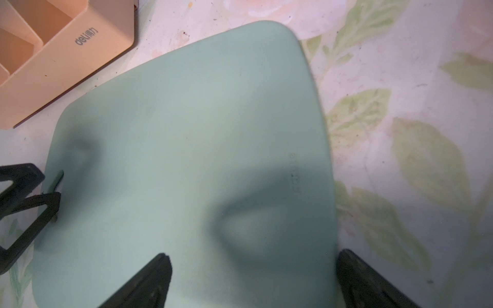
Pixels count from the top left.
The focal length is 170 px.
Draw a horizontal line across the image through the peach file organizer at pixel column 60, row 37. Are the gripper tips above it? No.
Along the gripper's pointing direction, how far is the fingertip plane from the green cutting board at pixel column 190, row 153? 6.4 cm.
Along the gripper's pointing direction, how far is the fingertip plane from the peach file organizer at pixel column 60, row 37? 14.6 cm.
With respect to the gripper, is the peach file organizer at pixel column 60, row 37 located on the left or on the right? Left.
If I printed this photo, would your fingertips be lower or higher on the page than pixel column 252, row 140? Lower.
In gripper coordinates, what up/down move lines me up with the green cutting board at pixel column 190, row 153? Up by 2.7 cm.
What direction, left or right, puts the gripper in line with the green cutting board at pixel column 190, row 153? Left.
